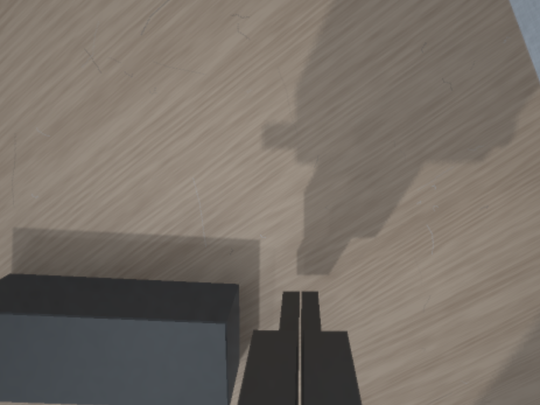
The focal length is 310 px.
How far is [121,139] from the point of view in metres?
0.181

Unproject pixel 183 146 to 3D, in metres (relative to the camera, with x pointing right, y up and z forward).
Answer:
(-0.046, 0.030, 0.179)

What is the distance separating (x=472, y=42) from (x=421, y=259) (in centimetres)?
12.0

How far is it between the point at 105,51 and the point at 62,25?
0.022 meters

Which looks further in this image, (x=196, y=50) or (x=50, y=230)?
(x=50, y=230)

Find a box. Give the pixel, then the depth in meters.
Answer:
(102, 341), 0.171 meters

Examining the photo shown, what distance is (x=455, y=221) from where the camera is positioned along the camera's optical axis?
17.7cm

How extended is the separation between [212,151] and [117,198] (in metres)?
0.064

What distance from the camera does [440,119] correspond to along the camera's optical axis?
0.533 ft

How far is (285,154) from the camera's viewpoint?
0.175m

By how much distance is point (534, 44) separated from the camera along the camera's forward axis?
74.3cm

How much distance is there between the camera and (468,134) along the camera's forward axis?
0.535 feet

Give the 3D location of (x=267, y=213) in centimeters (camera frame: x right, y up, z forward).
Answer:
(-0.1, -0.7, 18.5)

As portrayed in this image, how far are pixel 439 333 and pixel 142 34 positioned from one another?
0.249 m

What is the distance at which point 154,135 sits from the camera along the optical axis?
178 mm

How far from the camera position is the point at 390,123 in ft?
0.542
